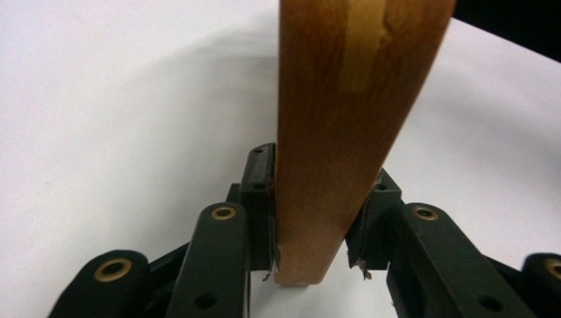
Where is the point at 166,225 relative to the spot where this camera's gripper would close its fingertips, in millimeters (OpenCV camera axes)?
(-63, 29, 22)

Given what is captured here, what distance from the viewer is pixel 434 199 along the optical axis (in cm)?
16.5

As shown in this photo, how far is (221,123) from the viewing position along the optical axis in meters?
0.177

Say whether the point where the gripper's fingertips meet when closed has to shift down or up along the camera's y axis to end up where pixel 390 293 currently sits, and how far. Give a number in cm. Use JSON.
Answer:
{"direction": "down", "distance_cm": 3.5}

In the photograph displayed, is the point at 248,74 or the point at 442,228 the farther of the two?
the point at 248,74

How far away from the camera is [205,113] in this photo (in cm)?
18.0

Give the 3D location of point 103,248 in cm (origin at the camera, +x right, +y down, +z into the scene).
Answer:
(-7.7, 3.9, 12.4)

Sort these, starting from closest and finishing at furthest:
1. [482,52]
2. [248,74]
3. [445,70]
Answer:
[248,74]
[445,70]
[482,52]

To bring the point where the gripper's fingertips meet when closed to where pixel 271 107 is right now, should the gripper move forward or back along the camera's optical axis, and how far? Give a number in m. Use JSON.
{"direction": "forward", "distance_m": 0.081}

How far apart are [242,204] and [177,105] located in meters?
0.124

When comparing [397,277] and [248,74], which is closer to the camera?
[397,277]

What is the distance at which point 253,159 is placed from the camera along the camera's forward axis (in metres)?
0.098

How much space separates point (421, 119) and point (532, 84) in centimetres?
14.4

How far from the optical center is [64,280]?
11.4cm

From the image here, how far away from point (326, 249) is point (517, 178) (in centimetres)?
17.0

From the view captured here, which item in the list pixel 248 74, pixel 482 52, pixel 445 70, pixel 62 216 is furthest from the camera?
pixel 482 52

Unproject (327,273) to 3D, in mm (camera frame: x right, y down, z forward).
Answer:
(21, 52, 131)

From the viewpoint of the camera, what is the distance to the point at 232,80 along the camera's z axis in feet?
0.667

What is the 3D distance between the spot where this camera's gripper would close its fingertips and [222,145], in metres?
0.071

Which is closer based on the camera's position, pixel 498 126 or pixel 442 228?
pixel 442 228

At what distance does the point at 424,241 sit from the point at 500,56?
1.039ft

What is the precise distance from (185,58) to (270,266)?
0.176m

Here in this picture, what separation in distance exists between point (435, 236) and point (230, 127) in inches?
5.30

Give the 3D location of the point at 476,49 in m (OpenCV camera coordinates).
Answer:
(0.197, -0.110, 0.286)

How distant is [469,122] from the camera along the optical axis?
0.213 metres

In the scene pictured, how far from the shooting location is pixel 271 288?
4.62 inches

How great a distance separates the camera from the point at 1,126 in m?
0.152
